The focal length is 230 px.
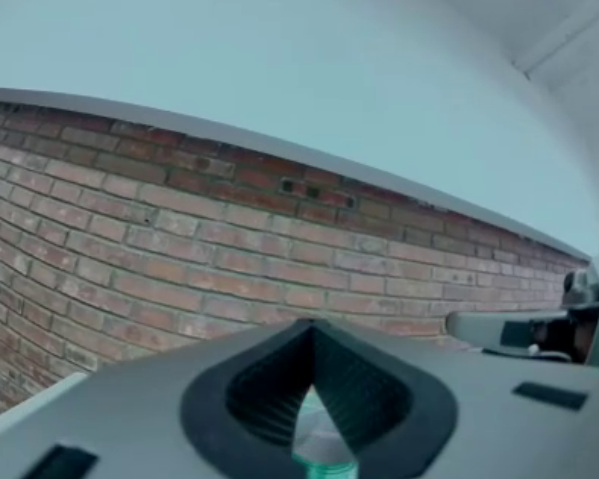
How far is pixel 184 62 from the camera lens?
1.455 ft

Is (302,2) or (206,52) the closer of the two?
(206,52)

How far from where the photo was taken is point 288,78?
19.78 inches

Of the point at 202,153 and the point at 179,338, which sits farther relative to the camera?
the point at 202,153

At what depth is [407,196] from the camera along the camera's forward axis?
70.6 cm

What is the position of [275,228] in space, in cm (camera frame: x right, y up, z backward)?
(-6.4, 2.9, -59.8)

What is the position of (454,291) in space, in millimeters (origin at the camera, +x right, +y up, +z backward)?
(536, -197, -704)

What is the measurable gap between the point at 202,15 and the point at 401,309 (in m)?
1.08

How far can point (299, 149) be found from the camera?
20.17 inches

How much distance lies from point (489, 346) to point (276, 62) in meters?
0.69

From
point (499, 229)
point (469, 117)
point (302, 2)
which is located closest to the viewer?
point (302, 2)

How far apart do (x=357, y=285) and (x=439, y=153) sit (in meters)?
0.47

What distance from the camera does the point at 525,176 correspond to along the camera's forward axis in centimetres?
71.8

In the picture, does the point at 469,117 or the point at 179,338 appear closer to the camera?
the point at 179,338

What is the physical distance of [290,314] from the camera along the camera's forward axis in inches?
22.80

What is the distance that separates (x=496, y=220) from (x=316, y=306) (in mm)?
733

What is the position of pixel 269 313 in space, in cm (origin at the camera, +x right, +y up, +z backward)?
(-7.6, -18.5, -56.9)

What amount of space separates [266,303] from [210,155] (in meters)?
0.42

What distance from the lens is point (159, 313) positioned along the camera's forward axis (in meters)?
0.51

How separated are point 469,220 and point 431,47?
76.6 centimetres

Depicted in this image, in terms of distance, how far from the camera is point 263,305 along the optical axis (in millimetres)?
568

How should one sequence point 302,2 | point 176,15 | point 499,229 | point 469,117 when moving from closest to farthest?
1. point 176,15
2. point 302,2
3. point 469,117
4. point 499,229

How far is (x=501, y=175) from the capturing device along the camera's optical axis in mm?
664
